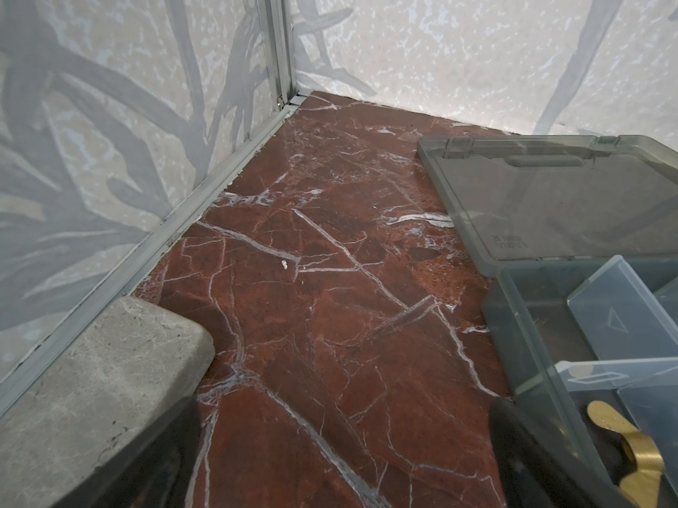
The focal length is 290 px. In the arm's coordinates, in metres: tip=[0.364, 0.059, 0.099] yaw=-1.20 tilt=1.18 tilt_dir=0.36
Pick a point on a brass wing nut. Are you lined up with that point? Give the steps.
Brass wing nut: at (638, 485)
Going straight down, the gripper lands at: (340, 459)
Offset right in the picture ~ 0.158 m
Offset up in the picture ~ -0.013 m
Picture right, in the arm's axes = (cos(yaw), sin(yaw)) = (cos(-1.20), sin(-1.20)) = (0.362, -0.932)
Picture up, in the arm's axes = (-sin(yaw), cos(yaw)) = (0.932, 0.362)
Move = offset right * picture right + offset up * picture up = 0.158 * (0.362, -0.932) + (-0.013) * (0.932, 0.362) = (0.045, -0.152) m
Target = tip + move = (0.364, 0.059) + (0.045, -0.152) = (0.409, -0.093) m
Length of the move = sqrt(0.045**2 + (-0.152)**2) = 0.159 m
Lined up (within 0.02 m)? 0.159 >= 0.02, so no
